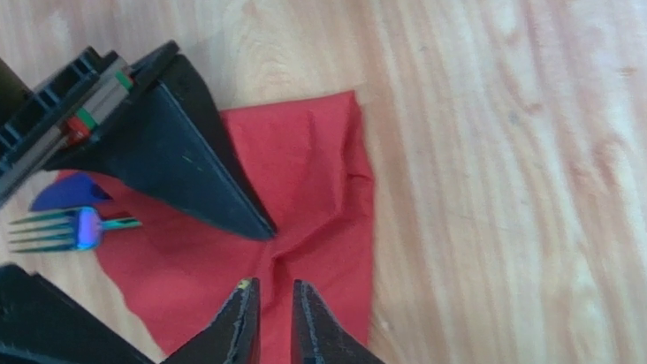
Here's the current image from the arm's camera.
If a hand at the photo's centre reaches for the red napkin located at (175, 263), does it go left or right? left
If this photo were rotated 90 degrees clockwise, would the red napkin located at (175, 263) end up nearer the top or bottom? top
